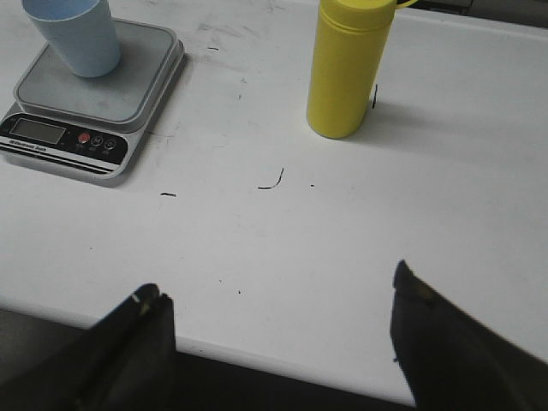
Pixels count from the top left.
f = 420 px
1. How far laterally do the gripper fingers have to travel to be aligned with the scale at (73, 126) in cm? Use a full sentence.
I need to move sideways to line up with the scale, and the move is 21.2cm left.
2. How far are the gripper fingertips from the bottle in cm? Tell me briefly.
Straight-line range from the fingertips to the bottle: 28.5cm.
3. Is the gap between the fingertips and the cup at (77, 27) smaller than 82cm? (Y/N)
Y
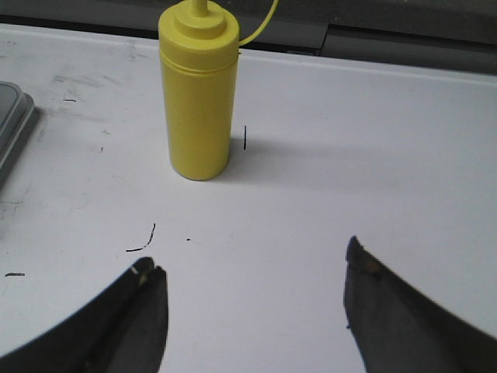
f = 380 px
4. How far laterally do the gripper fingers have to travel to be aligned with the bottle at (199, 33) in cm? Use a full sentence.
I need to move sideways to line up with the bottle, and the move is 3.7cm left.
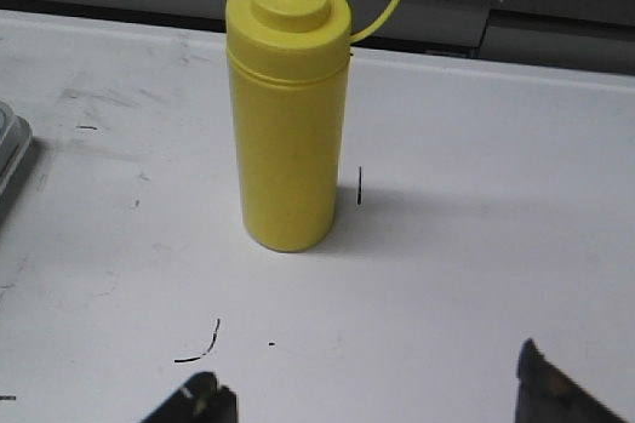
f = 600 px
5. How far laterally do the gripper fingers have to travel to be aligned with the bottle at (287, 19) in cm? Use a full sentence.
I need to move sideways to line up with the bottle, and the move is 3.7cm left.
